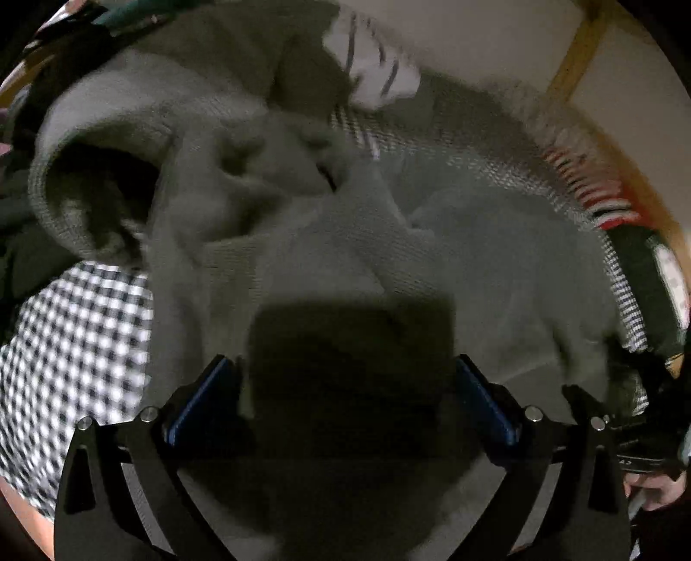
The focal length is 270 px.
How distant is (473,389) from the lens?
0.290 feet

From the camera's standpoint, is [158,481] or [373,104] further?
[373,104]

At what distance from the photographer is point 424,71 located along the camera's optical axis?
715mm

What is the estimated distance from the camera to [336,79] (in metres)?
0.29

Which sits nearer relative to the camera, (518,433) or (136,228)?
(518,433)

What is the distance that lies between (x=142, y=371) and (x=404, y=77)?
52.0 cm

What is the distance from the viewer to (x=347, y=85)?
0.985 ft

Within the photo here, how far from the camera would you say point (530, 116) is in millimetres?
652

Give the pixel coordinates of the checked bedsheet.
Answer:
(77,327)

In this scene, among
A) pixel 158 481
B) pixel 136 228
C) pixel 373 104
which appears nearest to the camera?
pixel 158 481

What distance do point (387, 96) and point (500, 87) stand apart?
95.2 cm

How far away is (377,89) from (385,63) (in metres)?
0.07

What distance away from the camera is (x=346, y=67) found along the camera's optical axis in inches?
11.28

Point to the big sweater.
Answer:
[454, 268]

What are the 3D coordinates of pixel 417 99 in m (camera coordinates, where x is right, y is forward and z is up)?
(0.127, 0.351, 0.319)

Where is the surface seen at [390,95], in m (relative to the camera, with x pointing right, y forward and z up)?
(0.075, 0.330, 0.300)

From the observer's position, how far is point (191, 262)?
0.472 feet

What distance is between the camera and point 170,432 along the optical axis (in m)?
0.06

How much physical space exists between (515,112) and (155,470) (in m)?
1.25
